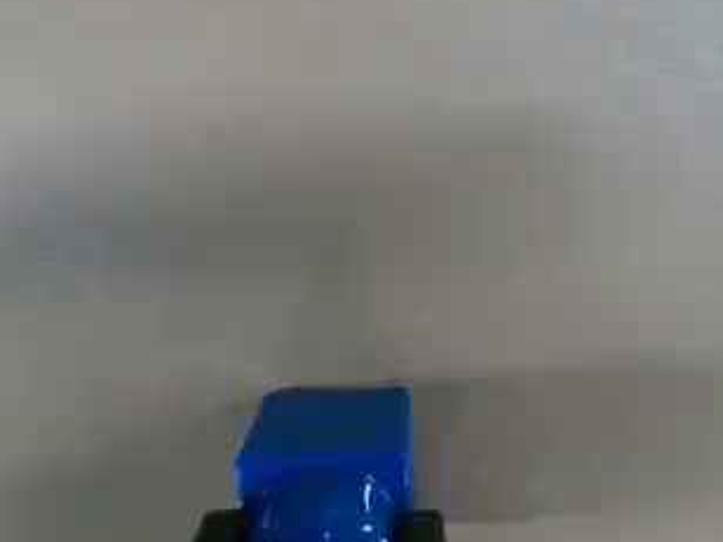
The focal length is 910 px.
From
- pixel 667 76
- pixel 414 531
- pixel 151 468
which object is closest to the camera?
pixel 414 531

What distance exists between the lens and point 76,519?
206 millimetres

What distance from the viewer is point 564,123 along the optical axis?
17.7cm

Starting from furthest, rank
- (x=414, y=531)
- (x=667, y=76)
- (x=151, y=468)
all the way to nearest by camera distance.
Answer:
(x=151, y=468), (x=667, y=76), (x=414, y=531)

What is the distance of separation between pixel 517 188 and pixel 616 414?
50 millimetres

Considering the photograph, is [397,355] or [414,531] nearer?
[414,531]

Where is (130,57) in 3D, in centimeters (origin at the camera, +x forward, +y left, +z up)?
(18.6, 4.8, 4.4)

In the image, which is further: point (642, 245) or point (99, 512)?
point (99, 512)

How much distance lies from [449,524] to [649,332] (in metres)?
0.058

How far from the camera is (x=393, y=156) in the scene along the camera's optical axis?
7.19 inches

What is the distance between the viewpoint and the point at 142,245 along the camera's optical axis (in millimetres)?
193

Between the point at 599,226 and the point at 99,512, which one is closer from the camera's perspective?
the point at 599,226

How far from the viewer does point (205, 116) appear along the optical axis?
0.186 meters

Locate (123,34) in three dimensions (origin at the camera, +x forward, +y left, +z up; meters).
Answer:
(0.186, 0.049, 0.049)

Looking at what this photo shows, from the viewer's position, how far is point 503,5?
175mm

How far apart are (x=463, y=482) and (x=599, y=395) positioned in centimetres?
3.4

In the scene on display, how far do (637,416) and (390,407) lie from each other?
0.166 ft

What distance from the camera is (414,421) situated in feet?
0.628

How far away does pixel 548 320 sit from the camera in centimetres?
18.4

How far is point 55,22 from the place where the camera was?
0.187 meters

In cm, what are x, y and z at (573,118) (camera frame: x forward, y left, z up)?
(17.6, -4.2, 3.0)

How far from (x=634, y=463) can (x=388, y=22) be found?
0.336 ft

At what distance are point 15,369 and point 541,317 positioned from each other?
0.375ft
